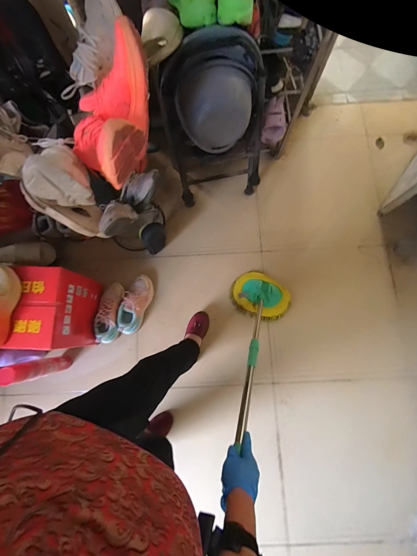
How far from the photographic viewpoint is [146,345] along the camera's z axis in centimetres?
115.3

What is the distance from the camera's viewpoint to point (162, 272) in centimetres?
120.3

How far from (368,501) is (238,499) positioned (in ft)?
3.201

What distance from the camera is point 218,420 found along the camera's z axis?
1.064 m

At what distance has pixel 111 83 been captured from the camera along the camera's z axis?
0.581m

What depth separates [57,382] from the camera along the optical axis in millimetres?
1035

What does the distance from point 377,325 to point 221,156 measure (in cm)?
99.1

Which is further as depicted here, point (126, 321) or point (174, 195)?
point (174, 195)

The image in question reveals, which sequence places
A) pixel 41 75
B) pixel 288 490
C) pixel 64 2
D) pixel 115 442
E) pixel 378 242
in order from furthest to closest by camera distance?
pixel 378 242, pixel 288 490, pixel 64 2, pixel 41 75, pixel 115 442

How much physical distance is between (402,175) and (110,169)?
4.395 feet

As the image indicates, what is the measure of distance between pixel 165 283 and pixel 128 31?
2.791 feet

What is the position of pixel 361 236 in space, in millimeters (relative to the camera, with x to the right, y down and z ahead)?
(702, -192, 1212)

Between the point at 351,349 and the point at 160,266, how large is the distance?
939 mm

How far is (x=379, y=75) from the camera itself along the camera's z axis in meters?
1.300

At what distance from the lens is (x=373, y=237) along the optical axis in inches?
46.63

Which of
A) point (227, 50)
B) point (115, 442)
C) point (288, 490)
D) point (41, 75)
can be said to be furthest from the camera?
point (288, 490)

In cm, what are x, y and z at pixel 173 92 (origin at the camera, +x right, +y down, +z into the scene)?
(-10.4, -55.5, 78.8)

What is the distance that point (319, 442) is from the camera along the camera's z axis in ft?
3.588

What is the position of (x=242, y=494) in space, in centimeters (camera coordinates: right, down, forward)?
(6.0, 37.9, 46.0)

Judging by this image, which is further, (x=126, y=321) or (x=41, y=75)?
(x=126, y=321)

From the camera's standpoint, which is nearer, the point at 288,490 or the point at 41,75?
the point at 41,75

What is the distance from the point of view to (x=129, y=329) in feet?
3.614

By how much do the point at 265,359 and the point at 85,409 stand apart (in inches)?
30.17
